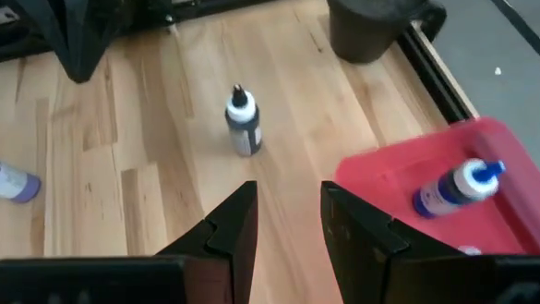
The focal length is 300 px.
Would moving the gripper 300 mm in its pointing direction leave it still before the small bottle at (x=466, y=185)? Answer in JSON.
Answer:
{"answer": false}
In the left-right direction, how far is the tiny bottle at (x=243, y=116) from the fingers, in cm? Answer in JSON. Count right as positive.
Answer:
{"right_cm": -3.1}
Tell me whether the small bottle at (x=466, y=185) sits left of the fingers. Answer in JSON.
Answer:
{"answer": false}
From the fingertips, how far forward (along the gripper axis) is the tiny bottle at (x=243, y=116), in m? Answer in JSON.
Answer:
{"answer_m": 0.177}
